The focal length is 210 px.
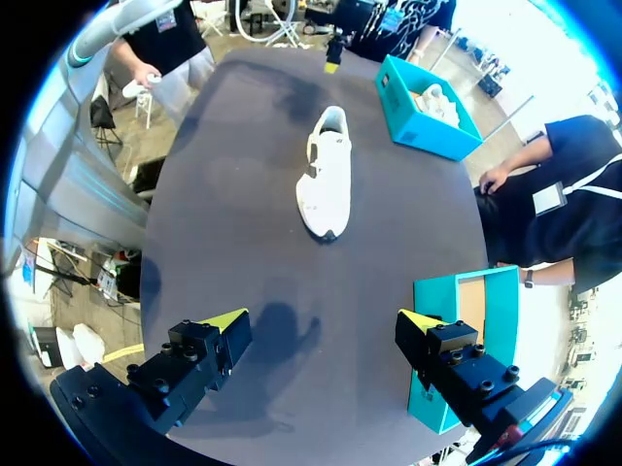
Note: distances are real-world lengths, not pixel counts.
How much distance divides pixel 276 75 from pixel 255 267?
25.93 inches

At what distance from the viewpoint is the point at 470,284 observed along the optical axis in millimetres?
474

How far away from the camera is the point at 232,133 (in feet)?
1.481

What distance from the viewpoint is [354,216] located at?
0.457m

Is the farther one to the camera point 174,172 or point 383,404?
point 174,172

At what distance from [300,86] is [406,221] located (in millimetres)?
547

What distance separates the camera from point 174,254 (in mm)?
356

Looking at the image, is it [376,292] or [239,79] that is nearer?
[376,292]

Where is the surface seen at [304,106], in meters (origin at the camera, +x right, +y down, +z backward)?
(-0.059, -0.396, -0.517)

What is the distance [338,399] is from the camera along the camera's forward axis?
1.143 ft

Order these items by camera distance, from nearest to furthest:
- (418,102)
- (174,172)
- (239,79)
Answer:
(174,172), (239,79), (418,102)

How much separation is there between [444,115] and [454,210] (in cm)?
34.2

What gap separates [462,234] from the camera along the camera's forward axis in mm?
517

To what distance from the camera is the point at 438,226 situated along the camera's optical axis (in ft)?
1.648

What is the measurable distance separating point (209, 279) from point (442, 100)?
34.86 inches

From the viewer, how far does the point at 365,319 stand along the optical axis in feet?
1.330

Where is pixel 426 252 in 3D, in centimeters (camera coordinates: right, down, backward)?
(25.7, 3.6, -47.3)

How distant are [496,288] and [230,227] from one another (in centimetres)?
73.7

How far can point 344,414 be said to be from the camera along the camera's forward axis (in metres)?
0.339

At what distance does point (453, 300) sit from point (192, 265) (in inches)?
20.44

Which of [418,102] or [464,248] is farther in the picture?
[418,102]

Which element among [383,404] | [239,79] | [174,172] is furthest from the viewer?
[239,79]

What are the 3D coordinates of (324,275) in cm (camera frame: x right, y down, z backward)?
(-0.1, 7.4, -41.2)
